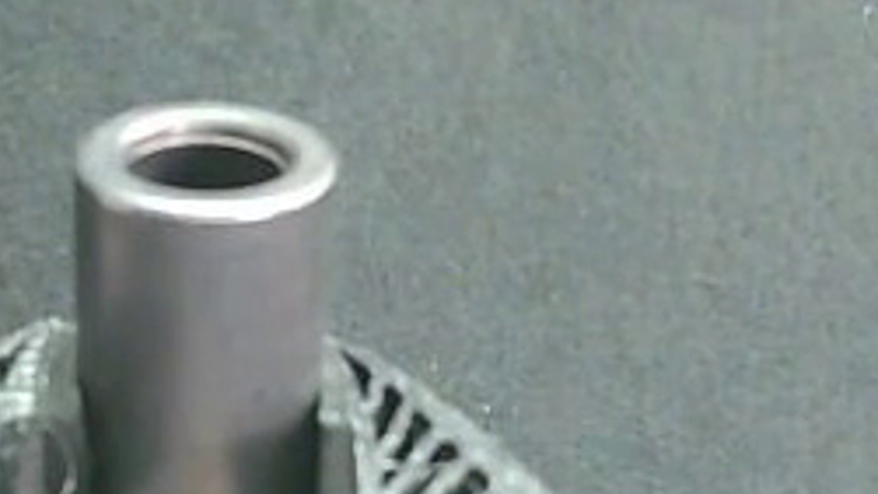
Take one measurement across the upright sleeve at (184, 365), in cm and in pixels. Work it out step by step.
Actual size ≈ 1.9 cm
Endpoints: (78, 359), (322, 373)
Size in pixels = sqrt((322 - 78)^2 + (373 - 359)^2) = 244 px
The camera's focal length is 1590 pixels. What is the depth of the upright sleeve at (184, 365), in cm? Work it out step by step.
Depth = focal length * actual size / size in pixels = 1590 * 1.9 / 244 = 12.4 cm
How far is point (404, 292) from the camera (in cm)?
27.0
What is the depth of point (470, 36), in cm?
28.9
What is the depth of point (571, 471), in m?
0.268
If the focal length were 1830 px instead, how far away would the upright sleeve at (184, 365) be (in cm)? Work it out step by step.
Depth = focal length * actual size / size in pixels = 1830 * 1.9 / 244 = 14.2 cm
